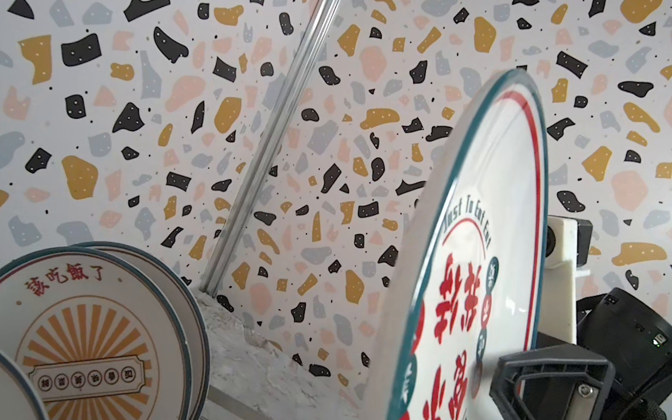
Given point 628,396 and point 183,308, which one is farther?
point 183,308

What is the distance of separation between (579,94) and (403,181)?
0.336m

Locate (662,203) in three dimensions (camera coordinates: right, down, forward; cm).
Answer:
(54.2, -0.8, 61.1)

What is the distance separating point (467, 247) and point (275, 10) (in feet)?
2.120

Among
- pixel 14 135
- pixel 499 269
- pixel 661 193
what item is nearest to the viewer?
pixel 499 269

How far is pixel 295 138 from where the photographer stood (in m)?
0.816

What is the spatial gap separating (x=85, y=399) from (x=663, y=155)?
0.840m

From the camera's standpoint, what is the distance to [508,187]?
17.1 cm

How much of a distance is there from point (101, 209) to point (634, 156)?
2.762 feet

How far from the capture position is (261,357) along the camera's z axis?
676mm

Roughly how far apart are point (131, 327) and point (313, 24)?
632 mm

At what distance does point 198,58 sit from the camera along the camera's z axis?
0.595 metres

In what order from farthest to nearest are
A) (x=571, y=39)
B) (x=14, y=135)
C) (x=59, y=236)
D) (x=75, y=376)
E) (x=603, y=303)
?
(x=571, y=39), (x=59, y=236), (x=14, y=135), (x=75, y=376), (x=603, y=303)

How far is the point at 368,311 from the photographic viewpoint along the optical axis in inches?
29.63

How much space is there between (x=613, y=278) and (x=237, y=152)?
0.707m

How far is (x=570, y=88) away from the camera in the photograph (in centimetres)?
67.4

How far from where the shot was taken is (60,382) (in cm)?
32.6

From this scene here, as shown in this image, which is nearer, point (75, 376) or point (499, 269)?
point (499, 269)

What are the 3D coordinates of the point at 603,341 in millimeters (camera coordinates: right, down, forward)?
(199, 92, 269)

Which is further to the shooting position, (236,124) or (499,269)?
(236,124)

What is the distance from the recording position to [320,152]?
2.628 ft

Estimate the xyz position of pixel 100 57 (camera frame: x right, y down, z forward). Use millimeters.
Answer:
(-272, -163, 479)

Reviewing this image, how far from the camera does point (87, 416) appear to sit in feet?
1.053
